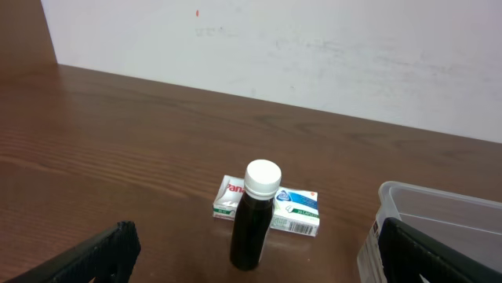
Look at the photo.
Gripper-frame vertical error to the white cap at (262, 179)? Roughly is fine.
4 centimetres down.

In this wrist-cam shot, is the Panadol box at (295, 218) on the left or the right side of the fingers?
Right.

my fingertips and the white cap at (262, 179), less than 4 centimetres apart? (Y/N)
N.

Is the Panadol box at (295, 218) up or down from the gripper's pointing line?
Down.

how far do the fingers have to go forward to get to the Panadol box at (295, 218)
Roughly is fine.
Approximately 14 centimetres.

